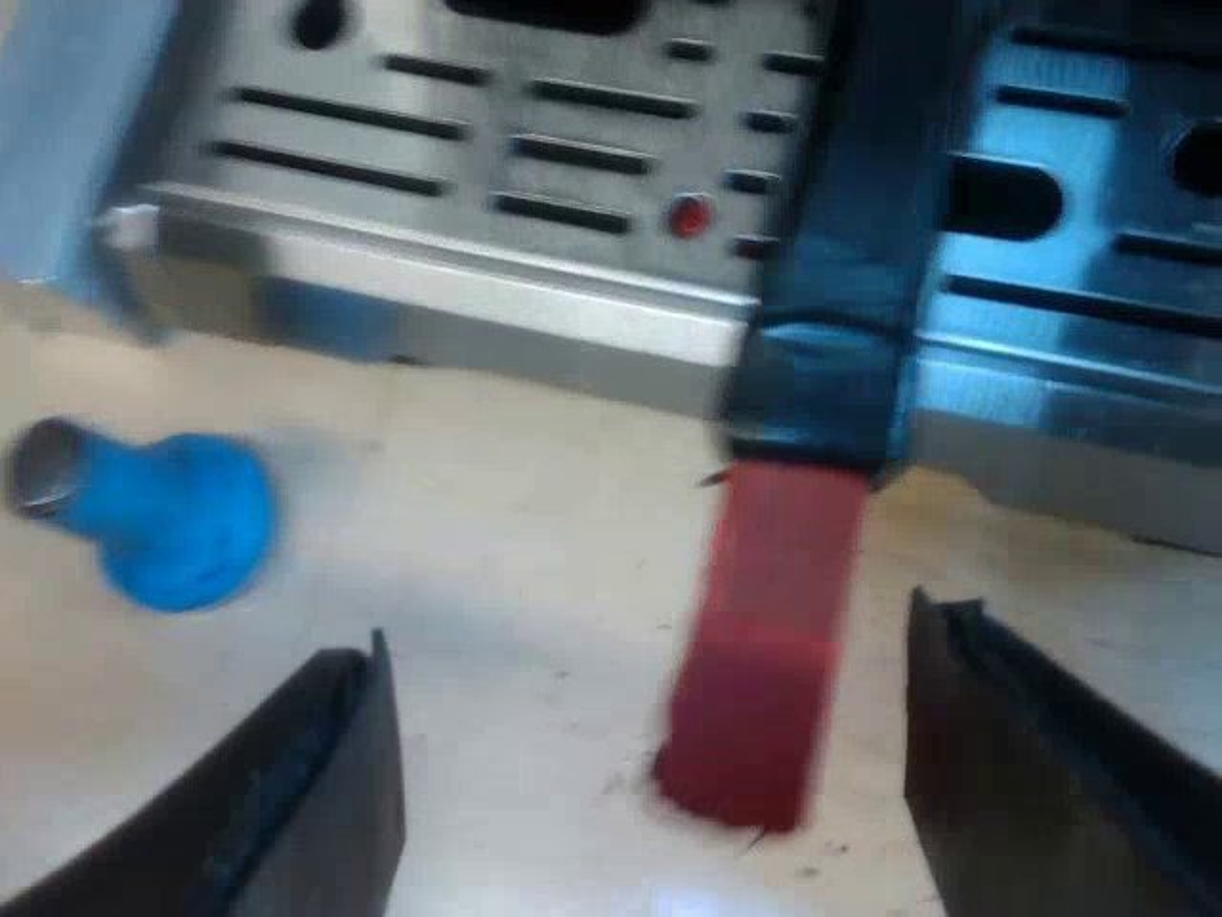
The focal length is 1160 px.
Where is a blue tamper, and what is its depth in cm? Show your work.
Position in the image: (172, 516)
Endpoints: (133, 600), (149, 442)
Size in pixels = sqrt((149 - 133)^2 + (600 - 442)^2) = 159 px
Physical size ≈ 4.2 cm
Distance from the camera = focal length * physical size / size in pixels = 1160 * 4.2 / 159 = 30.6 cm
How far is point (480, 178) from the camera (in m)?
0.29
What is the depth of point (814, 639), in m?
0.15
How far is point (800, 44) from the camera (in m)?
0.28
